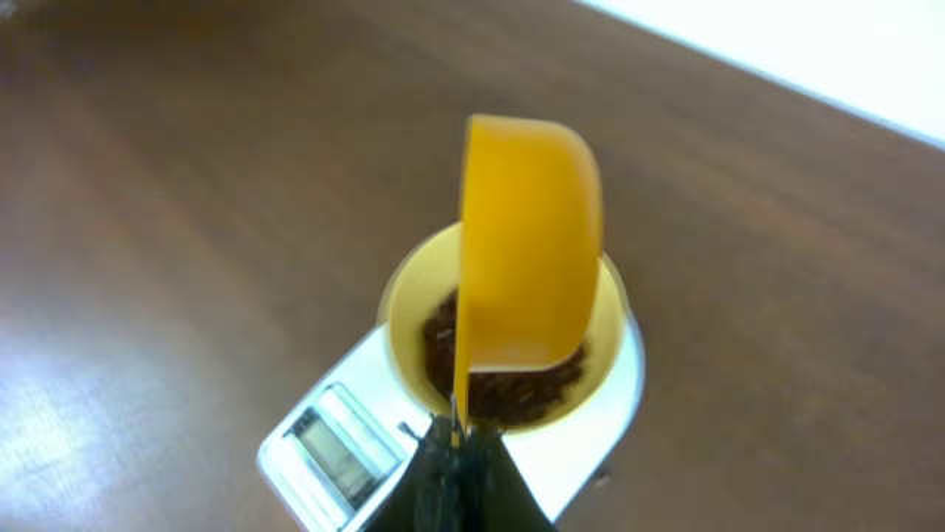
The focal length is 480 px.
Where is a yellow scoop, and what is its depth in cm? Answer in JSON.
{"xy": [529, 249], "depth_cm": 10.8}
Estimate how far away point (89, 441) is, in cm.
32.3
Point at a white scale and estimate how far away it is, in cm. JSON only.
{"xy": [335, 451], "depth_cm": 28.0}
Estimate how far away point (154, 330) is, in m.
0.361
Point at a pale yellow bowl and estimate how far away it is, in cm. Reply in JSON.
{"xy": [424, 280], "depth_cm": 26.8}
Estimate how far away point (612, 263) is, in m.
0.340
